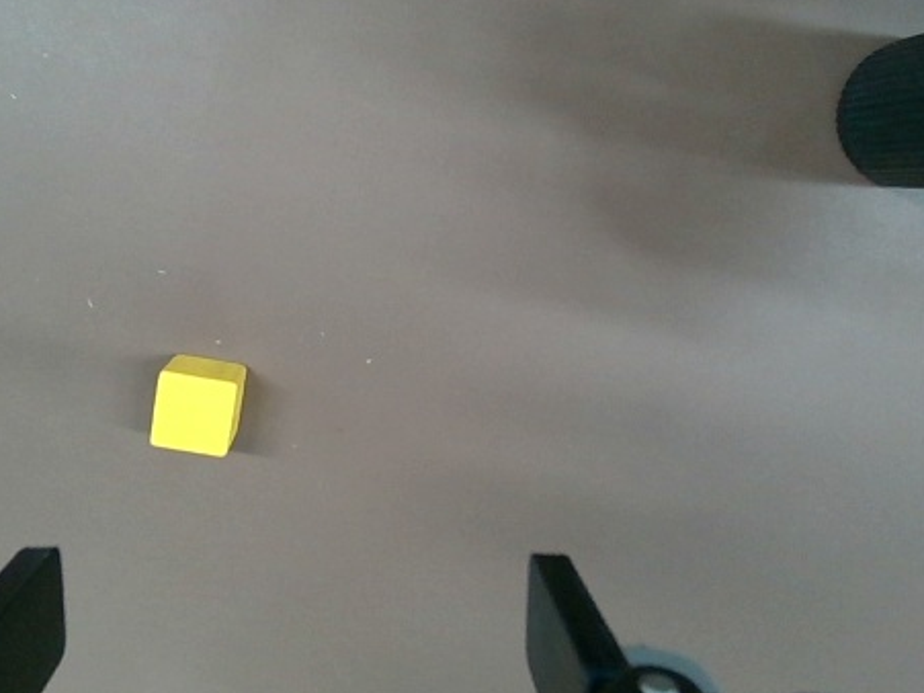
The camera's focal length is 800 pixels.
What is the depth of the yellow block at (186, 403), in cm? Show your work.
Actual size ≈ 5.3 cm
Edges: (157, 399), (240, 411)
Apparent size = √((240 − 157)² + (411 − 399)²) = 84 px
Depth = focal length × actual size ÷ apparent size = 800 × 5.3 ÷ 84 = 50.5 cm
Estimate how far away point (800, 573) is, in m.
0.562
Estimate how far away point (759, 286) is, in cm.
53.1
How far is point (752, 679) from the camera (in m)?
0.575
